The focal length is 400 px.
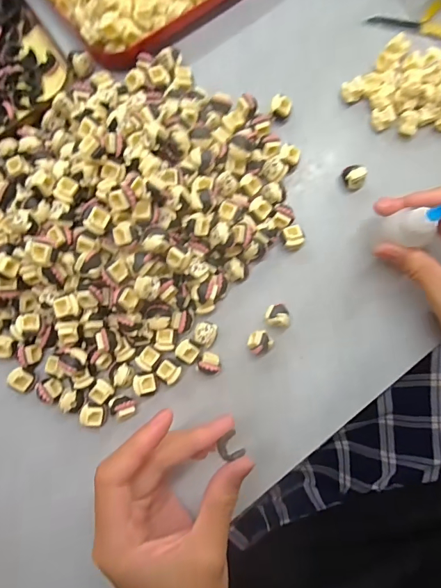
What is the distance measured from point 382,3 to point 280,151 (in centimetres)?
15.1

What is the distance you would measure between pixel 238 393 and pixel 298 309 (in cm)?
7.2

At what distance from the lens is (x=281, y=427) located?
274 millimetres

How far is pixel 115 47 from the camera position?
0.282m

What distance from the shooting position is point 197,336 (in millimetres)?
266

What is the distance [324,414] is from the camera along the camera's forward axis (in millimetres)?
276

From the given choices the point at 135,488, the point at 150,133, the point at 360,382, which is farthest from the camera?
the point at 360,382

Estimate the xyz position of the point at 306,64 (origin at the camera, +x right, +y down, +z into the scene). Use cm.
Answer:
(6.5, -17.3, 30.2)

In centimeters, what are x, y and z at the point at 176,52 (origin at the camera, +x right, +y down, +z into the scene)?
(-3.2, -17.3, 28.6)

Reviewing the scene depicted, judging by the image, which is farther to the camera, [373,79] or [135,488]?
[373,79]

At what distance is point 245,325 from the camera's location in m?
0.282

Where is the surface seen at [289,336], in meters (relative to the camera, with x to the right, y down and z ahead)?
(0.049, 0.030, 0.281)

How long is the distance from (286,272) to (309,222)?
0.042m

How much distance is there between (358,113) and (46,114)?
225 mm

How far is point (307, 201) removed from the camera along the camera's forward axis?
29.3cm

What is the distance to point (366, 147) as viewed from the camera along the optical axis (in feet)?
0.978

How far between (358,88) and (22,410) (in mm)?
325

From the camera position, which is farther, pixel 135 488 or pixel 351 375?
pixel 351 375

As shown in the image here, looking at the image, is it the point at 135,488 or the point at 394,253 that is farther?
the point at 394,253

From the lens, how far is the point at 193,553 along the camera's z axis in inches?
7.98

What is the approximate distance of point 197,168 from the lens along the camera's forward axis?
0.264 m

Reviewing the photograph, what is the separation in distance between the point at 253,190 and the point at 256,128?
0.045 meters

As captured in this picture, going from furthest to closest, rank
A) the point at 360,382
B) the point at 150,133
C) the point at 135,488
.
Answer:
1. the point at 360,382
2. the point at 150,133
3. the point at 135,488
